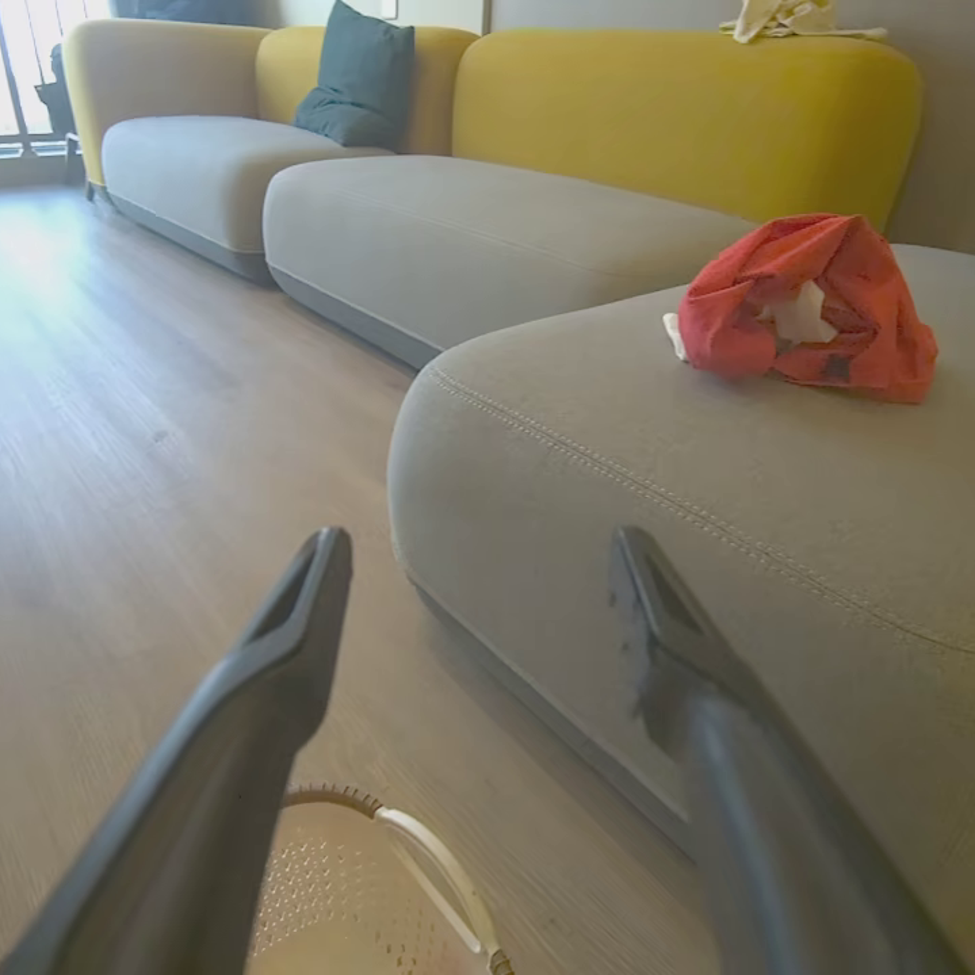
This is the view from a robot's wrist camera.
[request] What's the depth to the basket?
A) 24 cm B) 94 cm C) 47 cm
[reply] C
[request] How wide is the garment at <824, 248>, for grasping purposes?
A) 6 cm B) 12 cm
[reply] B
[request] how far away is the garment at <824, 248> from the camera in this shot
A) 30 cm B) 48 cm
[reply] B
